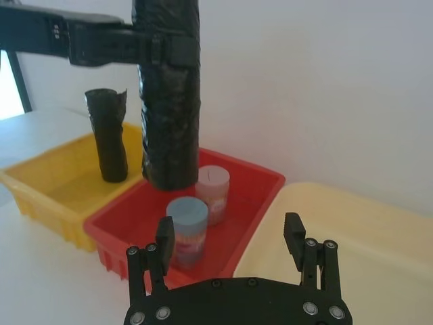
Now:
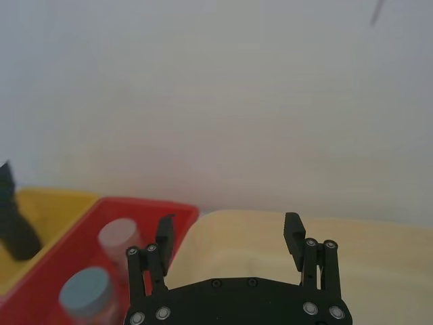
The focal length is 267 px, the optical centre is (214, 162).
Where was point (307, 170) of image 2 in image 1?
[422, 163]
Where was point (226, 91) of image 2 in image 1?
[367, 62]
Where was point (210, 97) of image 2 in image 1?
[346, 66]
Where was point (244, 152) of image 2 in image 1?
[359, 129]
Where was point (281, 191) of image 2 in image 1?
[382, 178]
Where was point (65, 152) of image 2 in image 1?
hidden
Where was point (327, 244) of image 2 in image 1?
on the gripper
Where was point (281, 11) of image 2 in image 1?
out of view
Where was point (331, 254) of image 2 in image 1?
on the gripper
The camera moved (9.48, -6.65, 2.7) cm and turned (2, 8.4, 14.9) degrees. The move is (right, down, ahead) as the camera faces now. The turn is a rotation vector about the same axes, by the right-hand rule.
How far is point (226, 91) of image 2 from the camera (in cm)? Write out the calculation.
In image 1: (367, 62)
Lens distortion: small
Without the rotation = (367, 62) rotated by (-2, -8.4, -14.9) degrees = (291, 50)
Parallax in x = 291 - 226 = 65 px
Pixels from centre = 291 - 214 = 77 px
Depth = (focal length × move right - pixels from centre × move ahead) / parallax = (267 × 9.48 - 77 × 2.7) / 65 = (2531.16 - 207.9) / 65 = 2323.26 / 65 = 35.7 cm
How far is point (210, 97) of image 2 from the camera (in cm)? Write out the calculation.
In image 1: (346, 66)
Lens distortion: small
Without the rotation = (346, 66) rotated by (-2, -8.4, -14.9) degrees = (274, 57)
Parallax in x = 274 - 210 = 64 px
Pixels from centre = 274 - 214 = 60 px
Depth = (focal length × move right - pixels from centre × move ahead) / parallax = (267 × 9.48 - 60 × 2.7) / 64 = (2531.16 - 162) / 64 = 2369.16 / 64 = 37.0 cm
